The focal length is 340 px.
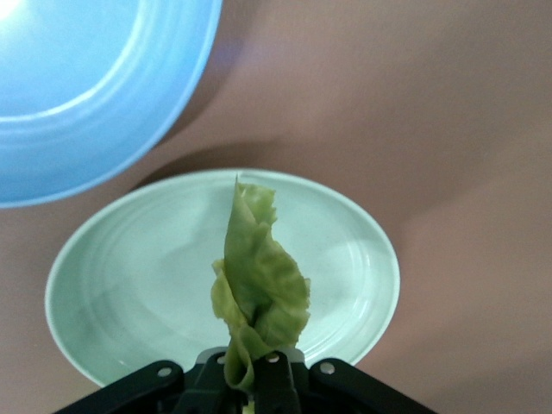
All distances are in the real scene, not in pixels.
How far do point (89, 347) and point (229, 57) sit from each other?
0.590ft

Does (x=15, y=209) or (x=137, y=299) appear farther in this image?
(x=137, y=299)

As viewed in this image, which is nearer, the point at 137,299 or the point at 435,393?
the point at 137,299

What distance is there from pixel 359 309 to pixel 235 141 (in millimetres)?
132

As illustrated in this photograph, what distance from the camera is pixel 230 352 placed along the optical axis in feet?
0.39

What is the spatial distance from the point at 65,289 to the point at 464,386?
36.3 cm

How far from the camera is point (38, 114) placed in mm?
136

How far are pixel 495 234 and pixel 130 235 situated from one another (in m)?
0.23

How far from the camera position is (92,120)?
0.14m

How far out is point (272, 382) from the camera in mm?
100

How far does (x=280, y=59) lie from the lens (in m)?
0.15

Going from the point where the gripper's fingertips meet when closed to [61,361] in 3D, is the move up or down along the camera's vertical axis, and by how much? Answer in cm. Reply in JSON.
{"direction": "down", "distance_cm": 4.7}

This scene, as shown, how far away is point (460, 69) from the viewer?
0.16 m

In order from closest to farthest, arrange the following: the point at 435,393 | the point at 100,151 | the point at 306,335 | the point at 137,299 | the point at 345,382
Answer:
the point at 345,382 → the point at 100,151 → the point at 137,299 → the point at 306,335 → the point at 435,393

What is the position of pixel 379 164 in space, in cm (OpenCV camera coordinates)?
(5.5, -2.4, 18.1)

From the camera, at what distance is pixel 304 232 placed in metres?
0.18

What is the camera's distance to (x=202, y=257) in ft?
0.62

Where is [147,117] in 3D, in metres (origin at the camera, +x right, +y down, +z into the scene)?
(-0.050, -0.035, 0.128)

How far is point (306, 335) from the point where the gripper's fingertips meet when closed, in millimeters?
81

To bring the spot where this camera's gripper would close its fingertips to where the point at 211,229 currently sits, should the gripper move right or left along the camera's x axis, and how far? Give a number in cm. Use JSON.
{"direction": "left", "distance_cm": 2.4}

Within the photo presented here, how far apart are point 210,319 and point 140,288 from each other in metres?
0.05

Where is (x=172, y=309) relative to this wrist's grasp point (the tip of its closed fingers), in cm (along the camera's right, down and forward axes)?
(-5.6, 0.4, 4.5)

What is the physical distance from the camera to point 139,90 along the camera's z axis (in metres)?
0.13

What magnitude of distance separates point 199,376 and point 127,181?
101 mm

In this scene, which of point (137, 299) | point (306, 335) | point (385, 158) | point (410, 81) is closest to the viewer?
point (410, 81)

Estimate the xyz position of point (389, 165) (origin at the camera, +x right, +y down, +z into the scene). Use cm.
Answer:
(6.1, -2.4, 18.2)
